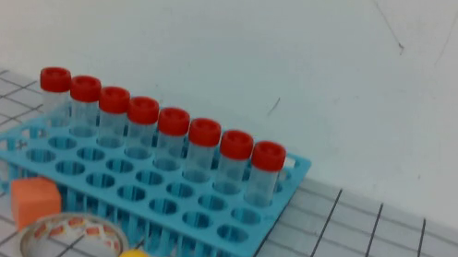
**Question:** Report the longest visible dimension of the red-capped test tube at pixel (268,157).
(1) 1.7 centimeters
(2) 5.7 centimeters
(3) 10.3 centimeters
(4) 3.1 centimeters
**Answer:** (2) 5.7 centimeters

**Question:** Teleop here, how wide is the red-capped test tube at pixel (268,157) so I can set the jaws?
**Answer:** 2.1 centimeters

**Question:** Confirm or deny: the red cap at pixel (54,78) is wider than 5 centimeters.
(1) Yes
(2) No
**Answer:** (2) No

